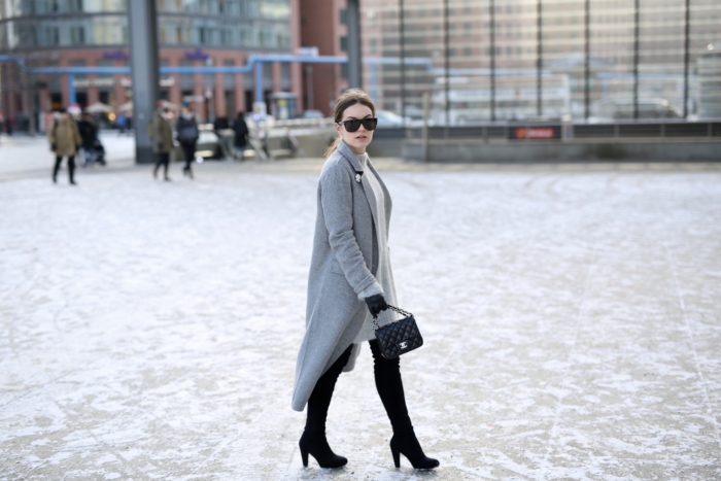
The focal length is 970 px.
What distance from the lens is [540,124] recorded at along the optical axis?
2714 centimetres

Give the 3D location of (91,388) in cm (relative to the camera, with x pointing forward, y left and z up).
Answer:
(591, 165, -91)

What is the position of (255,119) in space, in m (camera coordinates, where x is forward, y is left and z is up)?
(30.47, 3.29, 3.79)

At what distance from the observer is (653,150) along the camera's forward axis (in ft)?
83.5

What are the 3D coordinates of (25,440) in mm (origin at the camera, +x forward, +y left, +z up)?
(4992, 1728, -1030)

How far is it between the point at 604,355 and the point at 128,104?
234ft

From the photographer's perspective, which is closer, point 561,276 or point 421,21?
point 561,276

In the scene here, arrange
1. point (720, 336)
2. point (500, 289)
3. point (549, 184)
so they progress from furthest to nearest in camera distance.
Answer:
point (549, 184) → point (500, 289) → point (720, 336)

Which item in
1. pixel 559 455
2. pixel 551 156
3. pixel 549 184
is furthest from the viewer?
pixel 551 156

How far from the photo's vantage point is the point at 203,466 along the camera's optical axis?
4586mm

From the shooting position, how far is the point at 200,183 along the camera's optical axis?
20.8 meters

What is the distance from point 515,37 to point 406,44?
374 centimetres

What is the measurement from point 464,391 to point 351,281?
6.17 feet

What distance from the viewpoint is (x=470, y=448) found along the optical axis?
475cm

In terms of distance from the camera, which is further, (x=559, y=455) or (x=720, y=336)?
(x=720, y=336)

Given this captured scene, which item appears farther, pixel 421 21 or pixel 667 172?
pixel 421 21

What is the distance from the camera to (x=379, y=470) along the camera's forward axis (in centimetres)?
450

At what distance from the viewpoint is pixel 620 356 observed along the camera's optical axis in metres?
6.41

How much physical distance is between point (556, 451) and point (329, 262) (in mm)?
1484

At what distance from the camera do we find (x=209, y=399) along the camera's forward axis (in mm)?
5688

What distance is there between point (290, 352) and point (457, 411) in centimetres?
169

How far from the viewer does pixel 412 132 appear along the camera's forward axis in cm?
3053

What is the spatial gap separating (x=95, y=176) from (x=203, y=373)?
60.0ft
